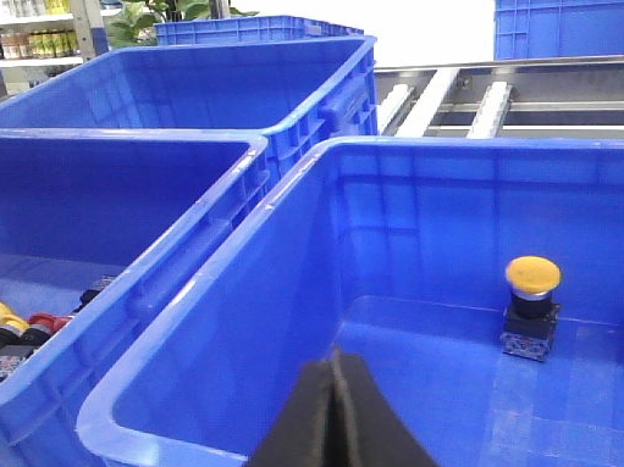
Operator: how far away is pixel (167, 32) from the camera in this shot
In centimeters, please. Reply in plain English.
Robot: Around 109.3 cm.
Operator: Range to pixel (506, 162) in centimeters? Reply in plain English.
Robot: About 42.2 cm.
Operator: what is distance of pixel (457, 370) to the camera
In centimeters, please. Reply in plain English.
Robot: That's 44.8 cm.
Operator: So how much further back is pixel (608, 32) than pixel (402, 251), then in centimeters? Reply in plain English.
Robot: Around 50.0 cm, I think.
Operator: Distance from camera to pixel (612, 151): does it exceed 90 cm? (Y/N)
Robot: N
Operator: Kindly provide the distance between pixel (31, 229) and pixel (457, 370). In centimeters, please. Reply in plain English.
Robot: 49.2 cm
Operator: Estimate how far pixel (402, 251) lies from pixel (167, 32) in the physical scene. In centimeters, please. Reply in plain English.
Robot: Best guess: 77.8 cm.
